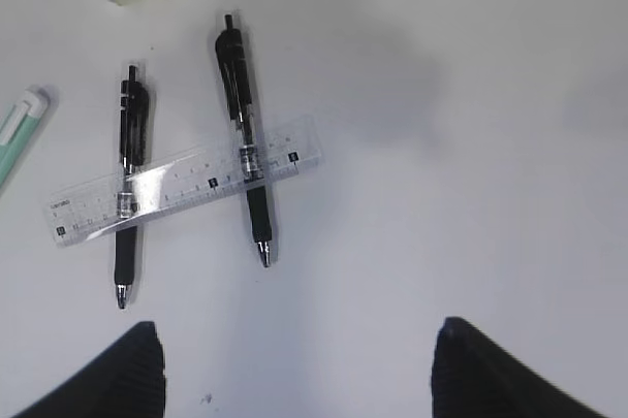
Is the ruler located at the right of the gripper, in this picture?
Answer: no
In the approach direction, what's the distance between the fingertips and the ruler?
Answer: about 18.8 cm
